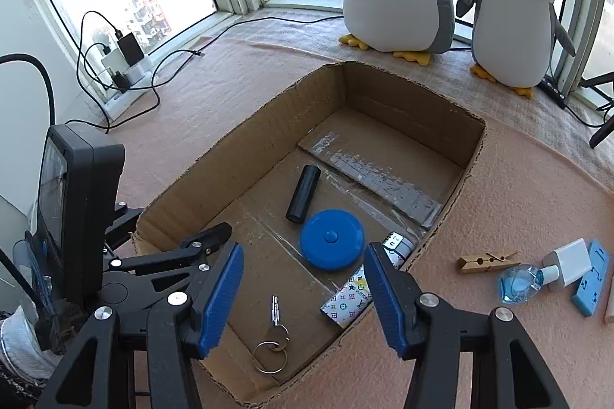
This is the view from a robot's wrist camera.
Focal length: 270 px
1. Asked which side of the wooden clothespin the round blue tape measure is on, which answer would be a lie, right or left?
right
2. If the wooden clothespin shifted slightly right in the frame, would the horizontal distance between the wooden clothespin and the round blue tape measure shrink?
no
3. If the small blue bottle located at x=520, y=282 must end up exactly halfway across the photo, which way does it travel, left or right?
left
